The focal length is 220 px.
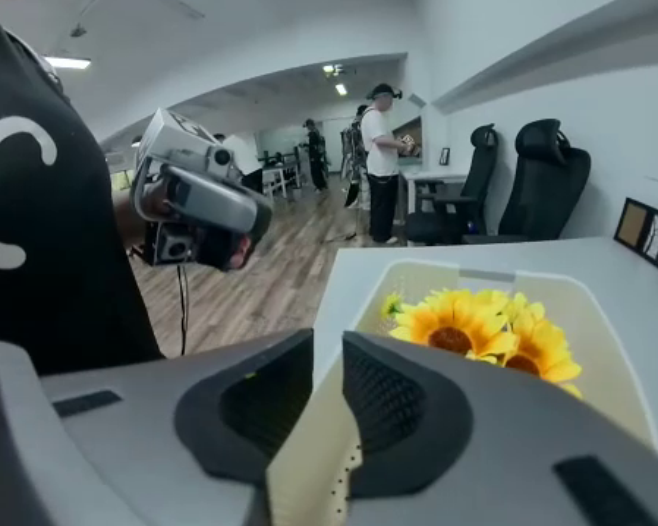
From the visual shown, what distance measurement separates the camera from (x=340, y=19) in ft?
4.867

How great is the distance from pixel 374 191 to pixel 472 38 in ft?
4.519

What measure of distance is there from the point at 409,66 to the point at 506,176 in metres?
1.714

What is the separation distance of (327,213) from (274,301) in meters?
1.911

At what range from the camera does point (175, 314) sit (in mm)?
1535

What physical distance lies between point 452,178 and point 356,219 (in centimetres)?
141.9

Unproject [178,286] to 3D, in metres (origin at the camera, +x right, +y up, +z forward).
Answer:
(-1.404, -0.259, 1.868)

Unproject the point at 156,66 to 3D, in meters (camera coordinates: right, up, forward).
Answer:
(-2.547, 2.681, 1.904)

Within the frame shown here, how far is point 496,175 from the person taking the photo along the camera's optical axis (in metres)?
1.160

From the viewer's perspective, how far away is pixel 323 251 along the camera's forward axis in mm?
2142

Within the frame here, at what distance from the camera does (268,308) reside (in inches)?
59.23

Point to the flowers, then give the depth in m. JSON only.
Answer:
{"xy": [479, 327], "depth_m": 0.153}

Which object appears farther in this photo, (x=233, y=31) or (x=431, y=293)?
(x=233, y=31)

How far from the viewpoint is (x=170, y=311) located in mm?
1566

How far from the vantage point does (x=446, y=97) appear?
146.9 centimetres

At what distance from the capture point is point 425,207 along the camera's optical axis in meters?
1.742

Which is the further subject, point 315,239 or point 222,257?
point 315,239

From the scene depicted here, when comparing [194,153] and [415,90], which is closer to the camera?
[194,153]
